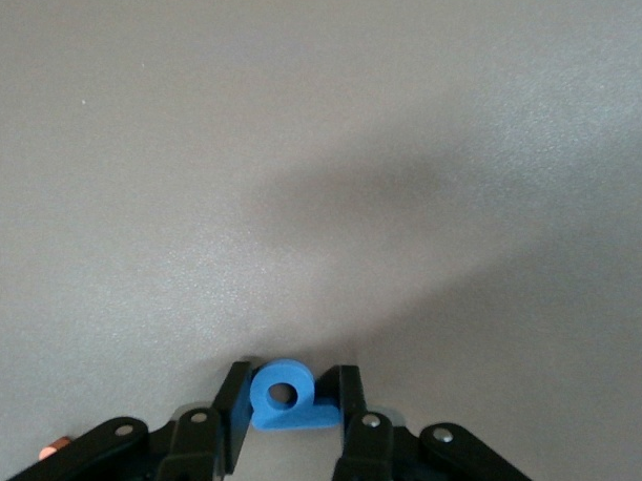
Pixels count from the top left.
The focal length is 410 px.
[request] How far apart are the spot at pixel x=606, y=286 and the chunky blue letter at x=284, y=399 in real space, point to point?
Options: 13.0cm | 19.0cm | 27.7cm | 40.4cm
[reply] 13.0cm
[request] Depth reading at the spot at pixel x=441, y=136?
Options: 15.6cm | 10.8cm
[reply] 15.6cm
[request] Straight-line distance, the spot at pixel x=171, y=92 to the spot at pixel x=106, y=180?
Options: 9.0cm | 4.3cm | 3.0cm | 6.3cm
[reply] 4.3cm
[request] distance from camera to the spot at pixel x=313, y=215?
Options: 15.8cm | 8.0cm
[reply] 15.8cm
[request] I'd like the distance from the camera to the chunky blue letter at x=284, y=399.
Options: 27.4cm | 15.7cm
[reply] 15.7cm
